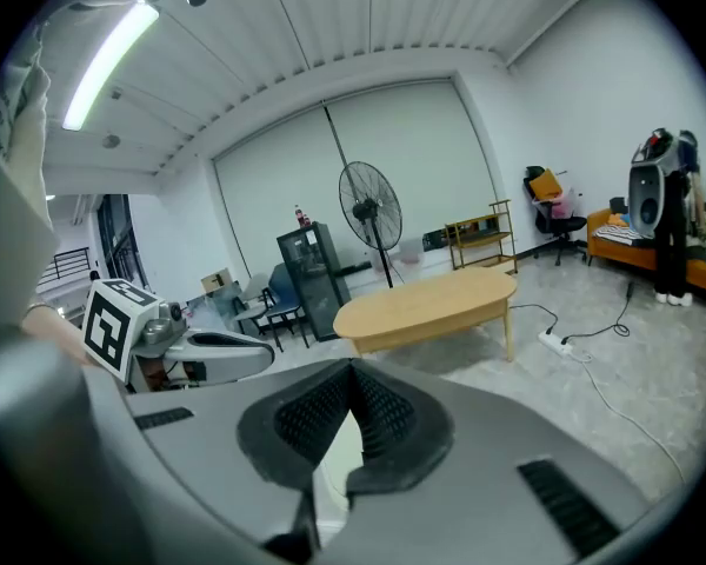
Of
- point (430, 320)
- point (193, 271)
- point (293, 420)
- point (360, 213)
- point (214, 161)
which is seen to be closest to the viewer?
point (293, 420)

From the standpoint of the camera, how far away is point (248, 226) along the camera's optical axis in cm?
212.9

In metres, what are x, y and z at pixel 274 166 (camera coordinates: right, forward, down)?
(-0.983, 1.872, -1.445)

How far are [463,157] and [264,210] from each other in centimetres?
257.1

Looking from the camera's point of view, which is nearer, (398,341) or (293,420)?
(293,420)

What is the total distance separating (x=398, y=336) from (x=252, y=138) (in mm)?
2804

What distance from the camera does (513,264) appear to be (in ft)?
5.066

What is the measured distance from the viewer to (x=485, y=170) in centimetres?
166.3

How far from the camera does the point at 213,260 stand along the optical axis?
2082 millimetres

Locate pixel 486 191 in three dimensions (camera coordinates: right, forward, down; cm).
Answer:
(166.0, 174.1, -111.9)

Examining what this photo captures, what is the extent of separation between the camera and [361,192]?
4.521 ft

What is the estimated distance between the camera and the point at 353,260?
2.165 meters

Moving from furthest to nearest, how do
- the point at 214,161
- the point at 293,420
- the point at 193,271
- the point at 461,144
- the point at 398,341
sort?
the point at 193,271, the point at 214,161, the point at 461,144, the point at 398,341, the point at 293,420

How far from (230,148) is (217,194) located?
0.674m

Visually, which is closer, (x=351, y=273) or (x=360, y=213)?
(x=360, y=213)

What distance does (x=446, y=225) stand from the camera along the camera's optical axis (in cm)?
172.9

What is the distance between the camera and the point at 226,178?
6.377 ft

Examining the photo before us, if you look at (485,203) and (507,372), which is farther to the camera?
(485,203)

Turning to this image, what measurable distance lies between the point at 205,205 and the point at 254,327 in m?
1.803

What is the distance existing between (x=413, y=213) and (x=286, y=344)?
6.776 feet

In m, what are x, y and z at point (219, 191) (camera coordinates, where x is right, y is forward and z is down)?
(-1.889, 1.982, -1.271)

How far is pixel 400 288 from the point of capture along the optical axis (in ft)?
3.726

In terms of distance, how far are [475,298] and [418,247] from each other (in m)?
1.074
